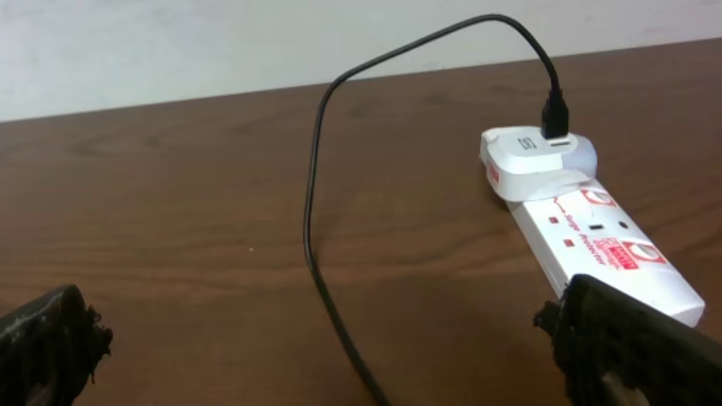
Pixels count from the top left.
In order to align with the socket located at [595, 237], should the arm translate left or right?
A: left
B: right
B
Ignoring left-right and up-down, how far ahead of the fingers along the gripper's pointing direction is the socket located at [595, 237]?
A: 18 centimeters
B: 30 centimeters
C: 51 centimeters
A
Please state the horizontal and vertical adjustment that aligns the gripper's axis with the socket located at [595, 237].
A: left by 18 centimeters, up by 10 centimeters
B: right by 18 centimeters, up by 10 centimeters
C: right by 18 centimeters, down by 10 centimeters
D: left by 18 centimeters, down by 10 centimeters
C
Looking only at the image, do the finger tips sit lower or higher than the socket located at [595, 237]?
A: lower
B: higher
A
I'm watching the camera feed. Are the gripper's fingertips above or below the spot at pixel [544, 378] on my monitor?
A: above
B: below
A
